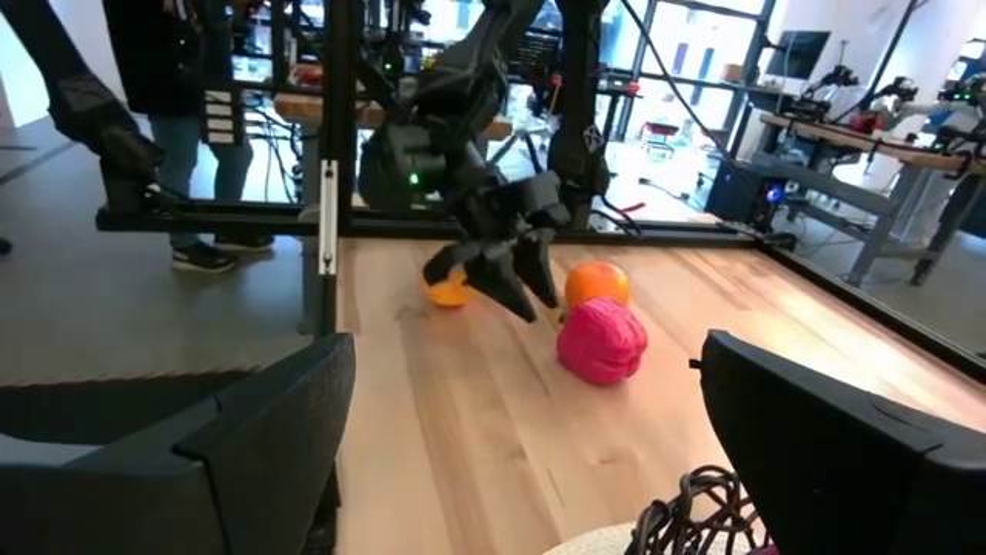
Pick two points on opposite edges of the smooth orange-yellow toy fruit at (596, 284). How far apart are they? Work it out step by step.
Real span ~ 7.2 cm
Opposite edges: (566, 284), (629, 284)
Span in pixels = 629 - 566 = 63 px
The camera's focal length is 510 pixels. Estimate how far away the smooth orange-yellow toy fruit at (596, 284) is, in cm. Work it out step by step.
Depth = focal length * real span / span in pixels = 510 * 7.2 / 63 = 58.3 cm
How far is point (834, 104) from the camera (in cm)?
401.8
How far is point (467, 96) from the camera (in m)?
0.455
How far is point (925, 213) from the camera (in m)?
3.494
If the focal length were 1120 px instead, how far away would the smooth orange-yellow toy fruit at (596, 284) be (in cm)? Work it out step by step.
Depth = focal length * real span / span in pixels = 1120 * 7.2 / 63 = 128.0 cm
